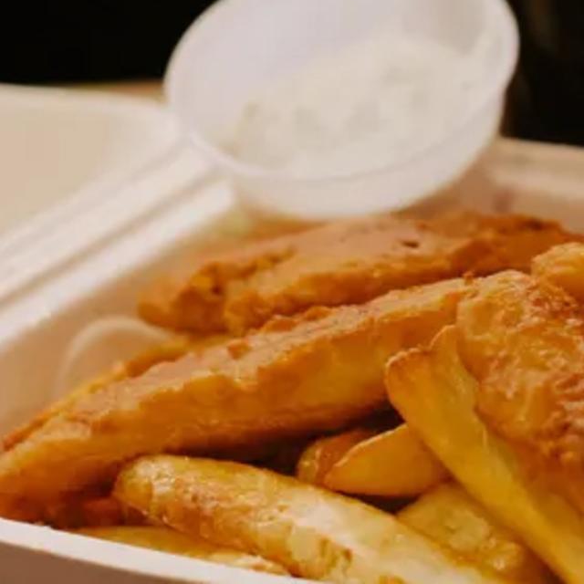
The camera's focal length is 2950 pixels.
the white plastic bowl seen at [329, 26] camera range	620 millimetres
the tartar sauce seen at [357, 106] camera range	583 millimetres
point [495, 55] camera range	588 millimetres
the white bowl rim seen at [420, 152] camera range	563 millimetres
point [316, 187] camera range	559 millimetres
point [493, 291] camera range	464 millimetres
